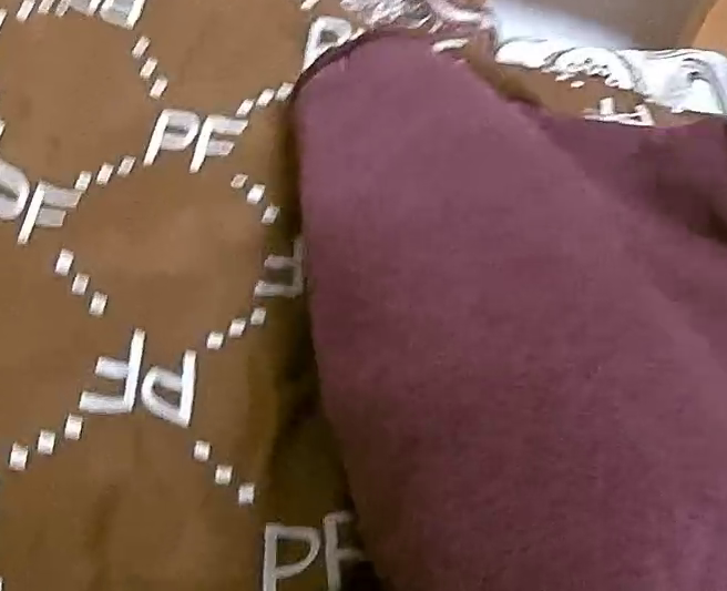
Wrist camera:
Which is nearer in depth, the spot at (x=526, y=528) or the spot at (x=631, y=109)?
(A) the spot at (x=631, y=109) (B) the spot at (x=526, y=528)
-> B
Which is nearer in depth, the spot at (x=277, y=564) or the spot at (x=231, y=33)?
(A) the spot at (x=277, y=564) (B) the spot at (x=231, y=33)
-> A
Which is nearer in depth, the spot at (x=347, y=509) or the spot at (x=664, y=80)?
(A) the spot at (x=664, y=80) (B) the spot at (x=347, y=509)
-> B
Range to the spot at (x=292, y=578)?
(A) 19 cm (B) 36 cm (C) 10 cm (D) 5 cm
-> A
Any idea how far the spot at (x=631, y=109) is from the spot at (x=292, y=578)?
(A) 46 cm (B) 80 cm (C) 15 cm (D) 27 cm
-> D
